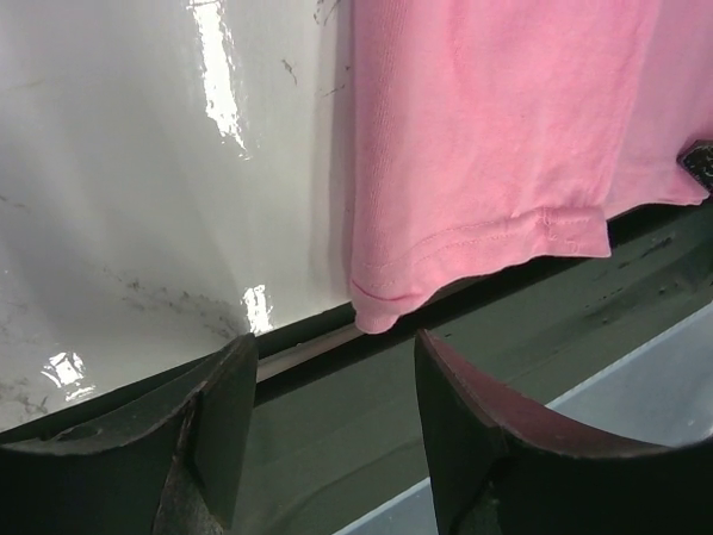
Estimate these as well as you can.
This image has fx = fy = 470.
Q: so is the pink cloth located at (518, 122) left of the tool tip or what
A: No
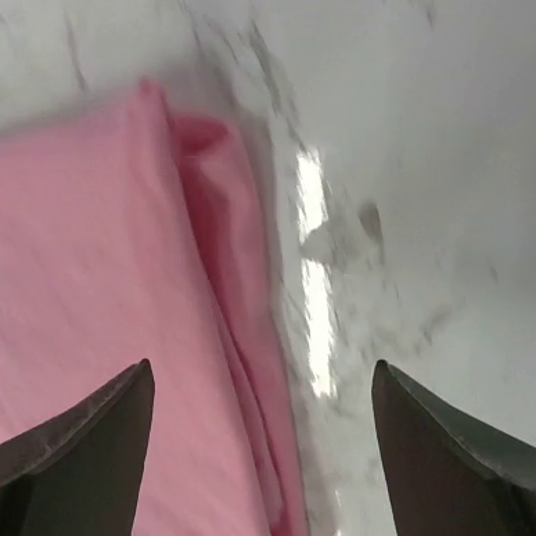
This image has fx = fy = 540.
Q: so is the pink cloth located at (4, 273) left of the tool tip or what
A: Yes
